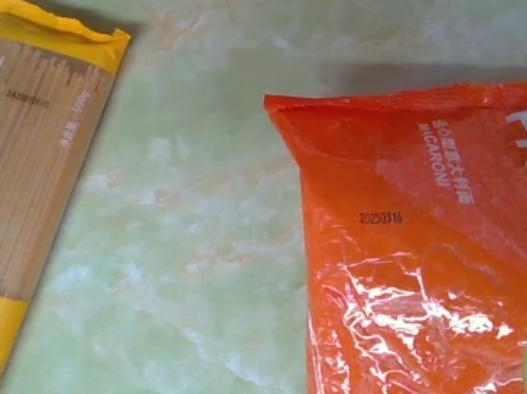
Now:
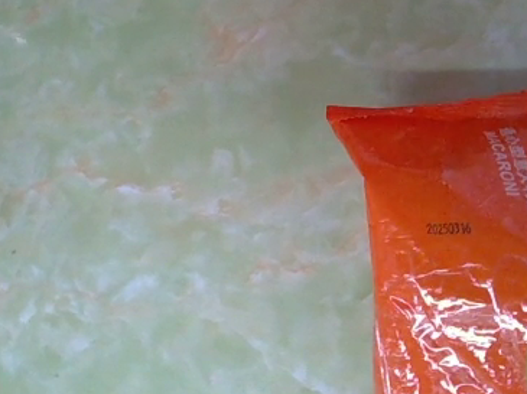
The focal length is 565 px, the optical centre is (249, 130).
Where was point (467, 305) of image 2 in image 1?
[396, 293]
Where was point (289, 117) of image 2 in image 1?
[229, 106]
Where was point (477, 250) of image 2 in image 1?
[407, 239]
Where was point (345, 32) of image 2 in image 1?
[287, 22]
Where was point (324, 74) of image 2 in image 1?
[264, 64]
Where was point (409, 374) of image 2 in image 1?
[340, 362]
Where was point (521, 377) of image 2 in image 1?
[447, 362]
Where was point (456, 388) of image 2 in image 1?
[385, 375]
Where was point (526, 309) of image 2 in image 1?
[452, 296]
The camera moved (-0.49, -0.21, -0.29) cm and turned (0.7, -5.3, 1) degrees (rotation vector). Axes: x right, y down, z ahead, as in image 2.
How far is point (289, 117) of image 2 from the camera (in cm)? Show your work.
Match in image 1: (229, 106)
Lens distortion: small
Without the rotation = (229, 106) rotated by (-0.7, 5.3, -1) degrees = (281, 113)
Parallax in x = 281 − 289 = -8 px, too small to triangulate
Depth ≈ 30.9 cm
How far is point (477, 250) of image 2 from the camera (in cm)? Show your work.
Match in image 1: (407, 239)
Lens distortion: small
Without the rotation = (407, 239) rotated by (-0.7, 5.3, -1) degrees = (468, 246)
Parallax in x = 468 − 477 = -9 px, too small to triangulate
Depth ≈ 20.6 cm
